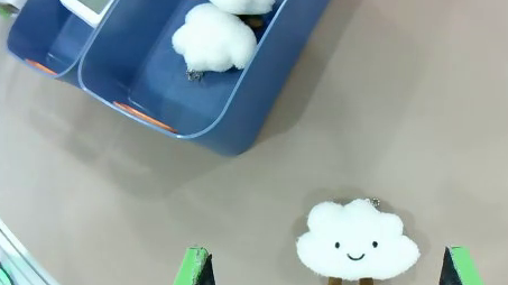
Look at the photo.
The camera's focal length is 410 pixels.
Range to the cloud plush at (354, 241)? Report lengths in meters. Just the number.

0.332

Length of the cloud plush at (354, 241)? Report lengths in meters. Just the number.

0.097

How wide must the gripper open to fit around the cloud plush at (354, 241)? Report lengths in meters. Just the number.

0.068

